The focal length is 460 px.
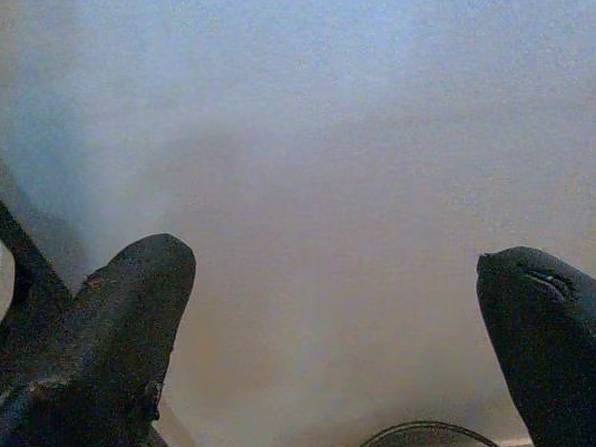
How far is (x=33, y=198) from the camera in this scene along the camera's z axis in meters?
0.31

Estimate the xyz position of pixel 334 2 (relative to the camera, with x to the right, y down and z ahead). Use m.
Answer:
(0.019, -0.115, 0.238)

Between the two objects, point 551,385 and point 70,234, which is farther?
point 70,234

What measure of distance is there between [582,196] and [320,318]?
0.25 metres

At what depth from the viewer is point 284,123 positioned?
0.29 meters

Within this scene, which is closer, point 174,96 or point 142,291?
point 142,291

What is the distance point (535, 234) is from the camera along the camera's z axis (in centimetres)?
37.2

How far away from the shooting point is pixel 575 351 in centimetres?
6.8

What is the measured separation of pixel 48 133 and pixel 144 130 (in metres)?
0.06

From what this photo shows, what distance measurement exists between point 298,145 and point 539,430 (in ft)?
0.80

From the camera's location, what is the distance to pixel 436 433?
23.32 inches

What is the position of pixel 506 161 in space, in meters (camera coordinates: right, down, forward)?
(0.147, -0.044, 0.319)

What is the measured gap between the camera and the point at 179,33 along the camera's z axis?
0.799 ft

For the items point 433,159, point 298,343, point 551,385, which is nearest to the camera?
point 551,385

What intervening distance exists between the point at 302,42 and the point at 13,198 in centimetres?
22.3

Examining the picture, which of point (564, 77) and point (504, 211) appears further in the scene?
point (504, 211)

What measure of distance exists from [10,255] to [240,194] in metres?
0.14

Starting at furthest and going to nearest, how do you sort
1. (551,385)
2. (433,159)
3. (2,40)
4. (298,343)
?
(298,343), (433,159), (2,40), (551,385)

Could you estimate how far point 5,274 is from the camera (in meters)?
0.24

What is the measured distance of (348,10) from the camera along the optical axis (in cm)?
24.1

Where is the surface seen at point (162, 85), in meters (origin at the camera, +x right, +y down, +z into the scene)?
(-0.078, -0.079, 0.263)

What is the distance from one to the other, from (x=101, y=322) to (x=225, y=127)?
0.23 metres

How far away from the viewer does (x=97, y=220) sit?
1.085ft
